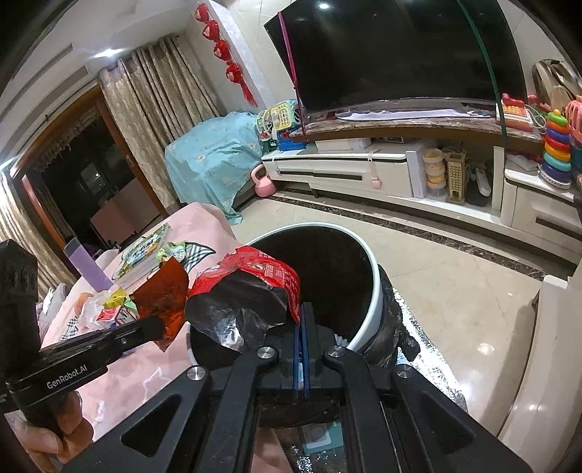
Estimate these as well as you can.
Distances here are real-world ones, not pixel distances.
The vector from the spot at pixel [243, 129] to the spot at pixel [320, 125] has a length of 0.7 m.
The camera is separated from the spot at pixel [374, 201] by 1.1 m.
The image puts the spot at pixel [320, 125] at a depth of 1.1 m.
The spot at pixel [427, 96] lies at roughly 0.6 m from the camera.
